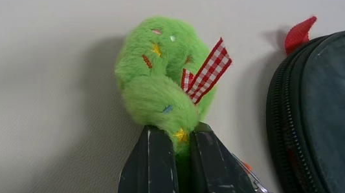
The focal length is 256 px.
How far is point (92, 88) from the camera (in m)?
0.121
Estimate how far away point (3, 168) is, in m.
0.096
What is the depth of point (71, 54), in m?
0.129
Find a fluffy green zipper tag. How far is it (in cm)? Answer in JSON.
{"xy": [156, 79], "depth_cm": 9.6}
